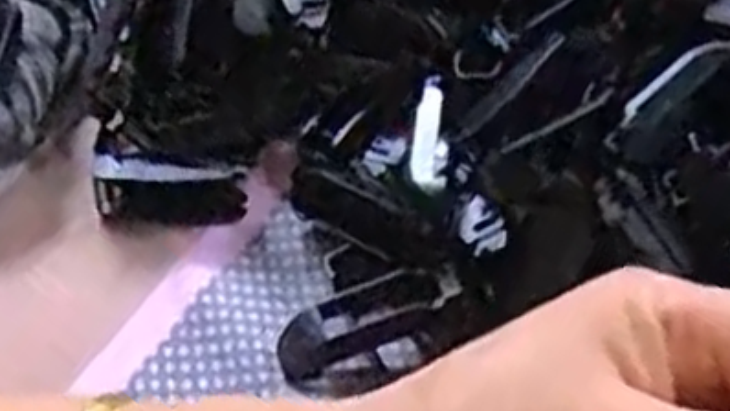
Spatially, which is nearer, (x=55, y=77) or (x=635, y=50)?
(x=635, y=50)

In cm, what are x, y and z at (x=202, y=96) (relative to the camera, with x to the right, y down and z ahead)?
(-5.4, -3.6, 39.6)

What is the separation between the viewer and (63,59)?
1.352 feet

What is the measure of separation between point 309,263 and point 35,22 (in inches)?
5.20

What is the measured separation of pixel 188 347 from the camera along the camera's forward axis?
35.3 cm

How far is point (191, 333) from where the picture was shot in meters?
0.356

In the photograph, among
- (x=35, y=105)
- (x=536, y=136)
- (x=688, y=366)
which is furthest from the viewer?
(x=35, y=105)

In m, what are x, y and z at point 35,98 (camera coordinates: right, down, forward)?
(-0.110, -0.036, 0.396)

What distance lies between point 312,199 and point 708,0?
0.135m

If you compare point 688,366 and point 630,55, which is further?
point 630,55

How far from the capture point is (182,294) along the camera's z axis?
363mm

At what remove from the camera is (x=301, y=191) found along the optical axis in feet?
1.265

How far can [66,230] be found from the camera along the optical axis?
38.0 cm

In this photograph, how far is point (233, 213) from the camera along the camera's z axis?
0.384m

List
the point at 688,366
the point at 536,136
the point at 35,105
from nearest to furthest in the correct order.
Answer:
the point at 688,366
the point at 536,136
the point at 35,105

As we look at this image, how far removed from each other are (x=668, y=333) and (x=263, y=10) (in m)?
0.209

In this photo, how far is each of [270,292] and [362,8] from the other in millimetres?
100

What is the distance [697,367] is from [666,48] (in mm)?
144

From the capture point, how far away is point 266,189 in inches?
15.28

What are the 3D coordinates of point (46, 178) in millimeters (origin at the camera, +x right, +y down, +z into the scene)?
(-105, -9, 392)

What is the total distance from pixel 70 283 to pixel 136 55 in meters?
0.085

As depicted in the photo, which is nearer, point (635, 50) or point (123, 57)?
point (635, 50)

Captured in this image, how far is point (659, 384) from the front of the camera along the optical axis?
237 mm
